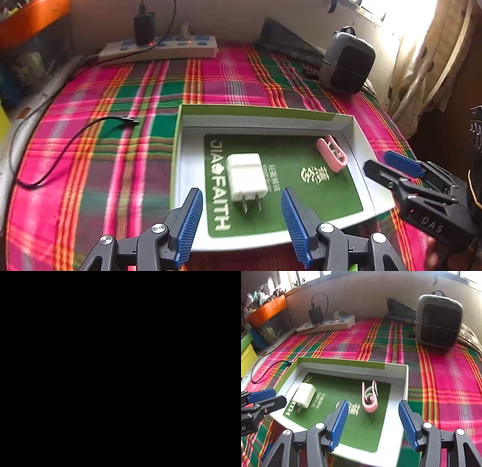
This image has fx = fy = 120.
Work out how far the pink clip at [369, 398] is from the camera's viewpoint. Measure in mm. 172 millimeters
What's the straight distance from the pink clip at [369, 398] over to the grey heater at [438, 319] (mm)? 225 millimeters
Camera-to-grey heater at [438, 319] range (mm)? 206 millimeters
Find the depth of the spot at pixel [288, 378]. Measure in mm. 231 millimeters
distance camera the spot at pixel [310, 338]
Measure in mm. 411 millimeters
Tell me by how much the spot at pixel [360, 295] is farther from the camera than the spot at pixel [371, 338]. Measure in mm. 74 millimeters
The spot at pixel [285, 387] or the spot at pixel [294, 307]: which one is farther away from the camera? The spot at pixel [294, 307]
